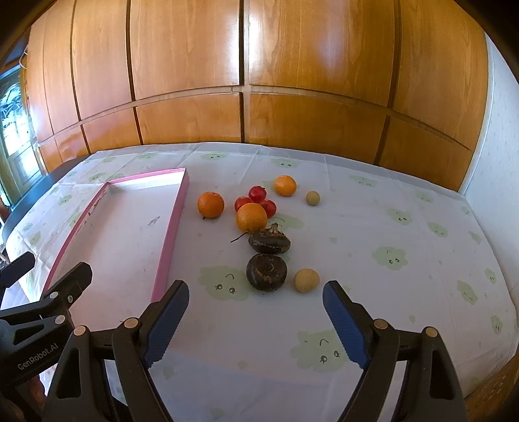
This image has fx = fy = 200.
Jaw opening for the dark fruit at pixel column 265, row 271? Tell me briefly.
=> Around 4.3 cm across.
Quick check: the round fruit at pixel column 285, row 185 wider than 8 cm? Return a boolean.
=> False
How wide should I open the fingers to get around the orange at pixel column 211, row 205? Tell me briefly.
=> Just about 3.8 cm.
Which has the larger distance to the camera, the dark fruit at pixel column 265, row 271 or the shallow pink-edged tray at pixel column 125, row 233? Tell me briefly.
=> The shallow pink-edged tray.
Estimate the distance from the camera to the round fruit at pixel column 285, row 185. Tell me briefly.
=> Estimated at 32.1 cm.
